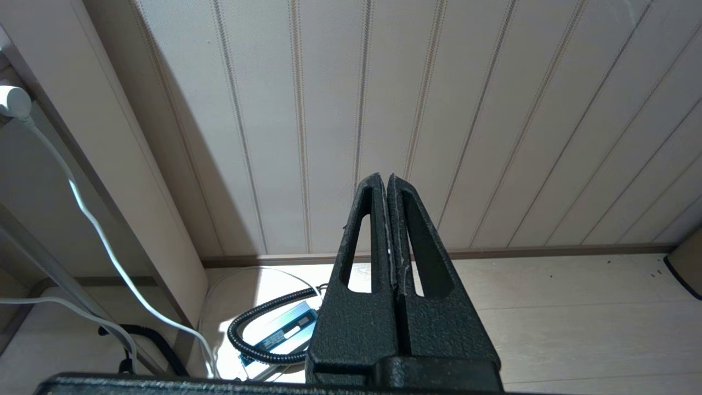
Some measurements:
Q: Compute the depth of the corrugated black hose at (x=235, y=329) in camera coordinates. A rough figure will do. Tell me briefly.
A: Roughly 86 centimetres from the viewpoint.
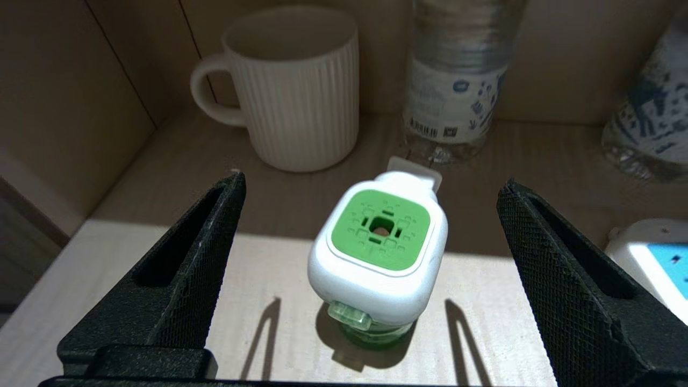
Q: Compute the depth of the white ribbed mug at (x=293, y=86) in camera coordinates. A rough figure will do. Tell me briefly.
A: Roughly 22 centimetres from the viewpoint.
